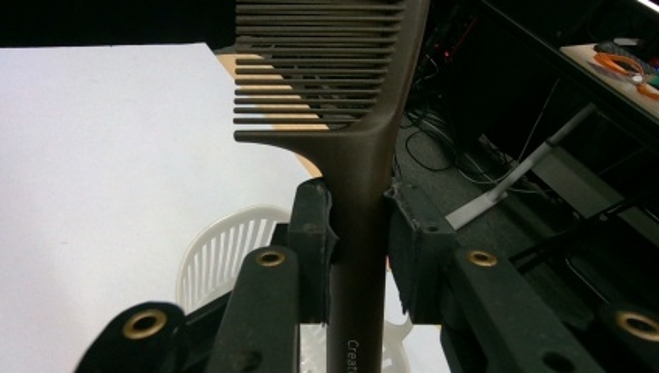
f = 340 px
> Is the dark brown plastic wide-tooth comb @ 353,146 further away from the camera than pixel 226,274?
no
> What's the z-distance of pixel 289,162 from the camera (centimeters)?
38.6
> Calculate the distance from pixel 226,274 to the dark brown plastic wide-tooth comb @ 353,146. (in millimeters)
200
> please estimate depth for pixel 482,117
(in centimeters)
140.2
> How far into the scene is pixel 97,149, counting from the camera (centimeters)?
31.1
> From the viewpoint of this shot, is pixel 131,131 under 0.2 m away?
no
